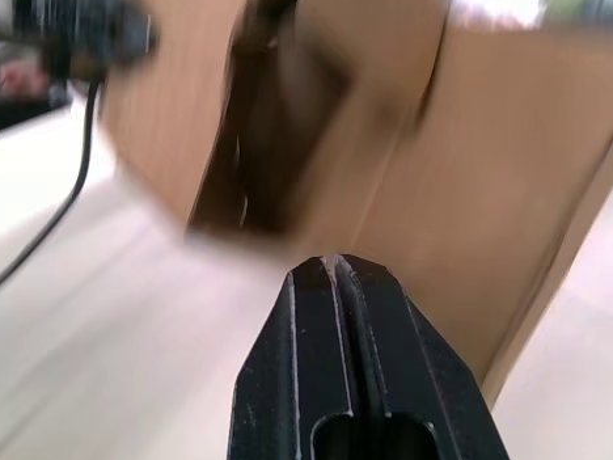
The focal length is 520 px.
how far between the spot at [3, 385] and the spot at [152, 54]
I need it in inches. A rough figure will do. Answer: Approx. 9 in.
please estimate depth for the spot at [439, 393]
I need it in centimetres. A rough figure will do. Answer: Approx. 6 cm.
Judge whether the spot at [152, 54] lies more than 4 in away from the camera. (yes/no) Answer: Yes.
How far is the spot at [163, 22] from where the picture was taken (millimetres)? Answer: Approx. 178 mm.
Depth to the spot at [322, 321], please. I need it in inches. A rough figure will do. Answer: Approx. 3 in.
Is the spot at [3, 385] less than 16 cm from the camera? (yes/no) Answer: No.
